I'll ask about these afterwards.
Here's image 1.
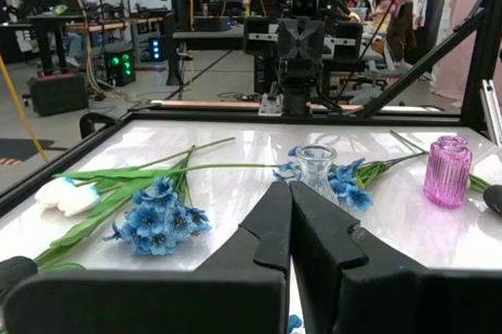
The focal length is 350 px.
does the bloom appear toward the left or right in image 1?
Left.

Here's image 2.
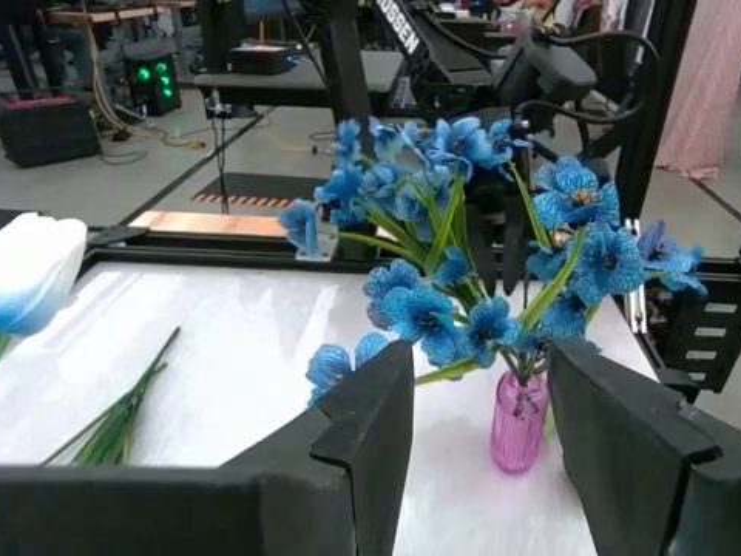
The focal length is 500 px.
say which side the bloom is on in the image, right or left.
Left.

